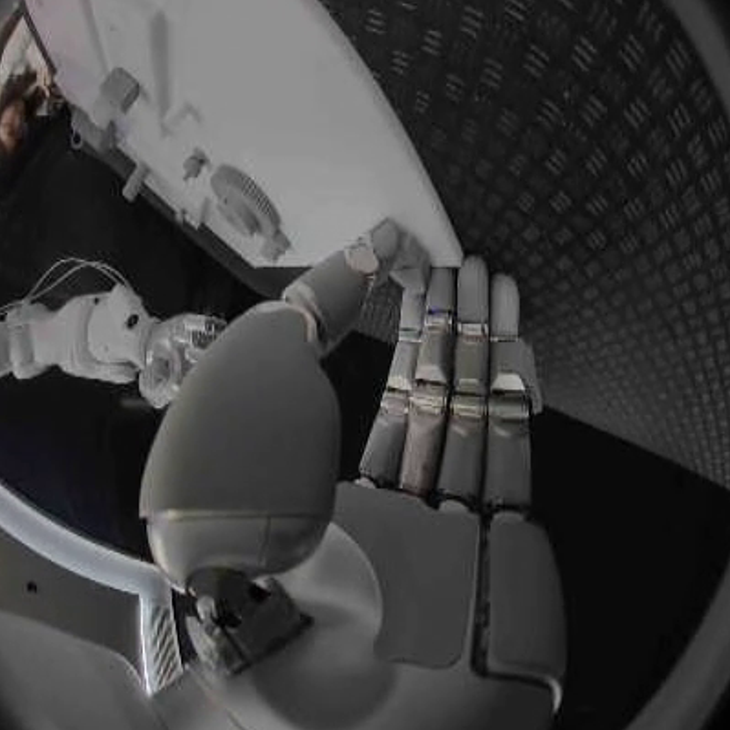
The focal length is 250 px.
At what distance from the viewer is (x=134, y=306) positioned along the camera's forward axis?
24.8 cm

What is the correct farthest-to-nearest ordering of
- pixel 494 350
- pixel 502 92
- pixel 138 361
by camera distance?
pixel 138 361, pixel 494 350, pixel 502 92

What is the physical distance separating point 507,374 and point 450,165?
0.220 feet

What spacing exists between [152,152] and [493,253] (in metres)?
0.300

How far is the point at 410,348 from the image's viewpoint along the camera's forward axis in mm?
122

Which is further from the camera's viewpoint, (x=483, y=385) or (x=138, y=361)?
(x=138, y=361)

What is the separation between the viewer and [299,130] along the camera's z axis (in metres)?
0.086

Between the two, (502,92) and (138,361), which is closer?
(502,92)

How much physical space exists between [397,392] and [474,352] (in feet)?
0.123

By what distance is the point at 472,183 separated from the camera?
0.076 metres

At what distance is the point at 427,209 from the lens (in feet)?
0.305

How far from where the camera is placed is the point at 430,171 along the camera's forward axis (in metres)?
0.082

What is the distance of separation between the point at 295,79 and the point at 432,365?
0.108 meters

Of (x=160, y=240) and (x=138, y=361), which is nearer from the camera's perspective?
(x=138, y=361)

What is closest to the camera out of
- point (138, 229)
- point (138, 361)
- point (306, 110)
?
point (306, 110)

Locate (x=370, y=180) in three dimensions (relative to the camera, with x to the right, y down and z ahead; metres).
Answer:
(0.003, -0.064, 0.095)

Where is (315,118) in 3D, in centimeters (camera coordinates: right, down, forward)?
(-1.8, -7.8, 7.7)

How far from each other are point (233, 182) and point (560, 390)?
0.262 metres

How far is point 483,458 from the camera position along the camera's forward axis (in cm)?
8.9

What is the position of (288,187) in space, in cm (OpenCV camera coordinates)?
(-4.5, -8.4, 12.7)

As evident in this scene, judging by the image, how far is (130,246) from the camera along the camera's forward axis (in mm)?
503

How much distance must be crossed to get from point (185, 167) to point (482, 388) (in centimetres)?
22.1

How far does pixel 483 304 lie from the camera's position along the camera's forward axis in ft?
0.344
